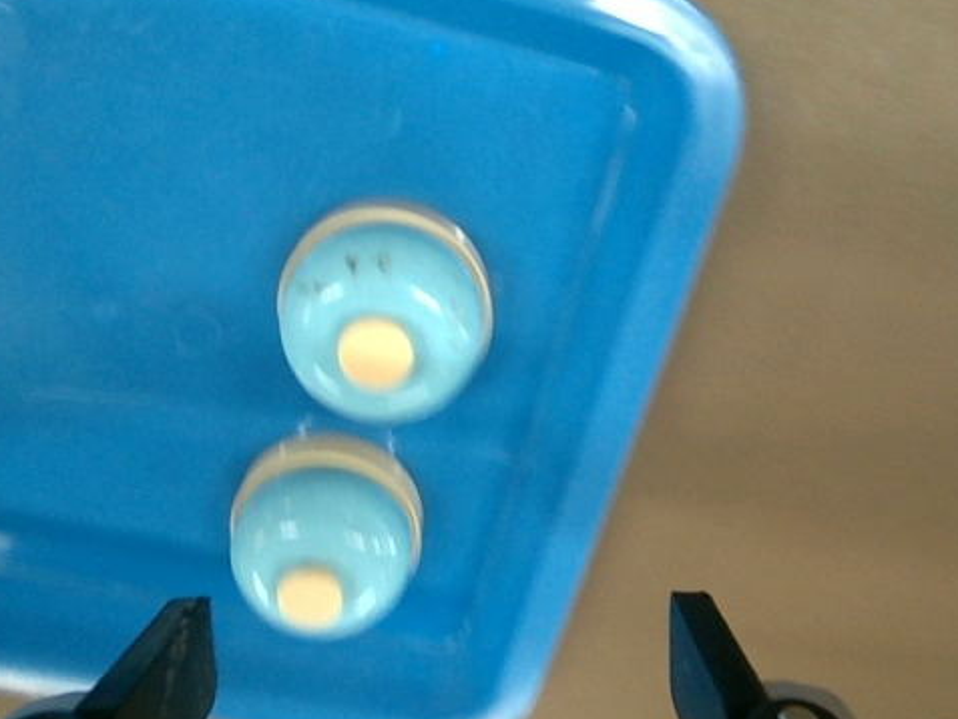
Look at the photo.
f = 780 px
The gap between the jaw tips and the tray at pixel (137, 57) is about 171 millimetres.
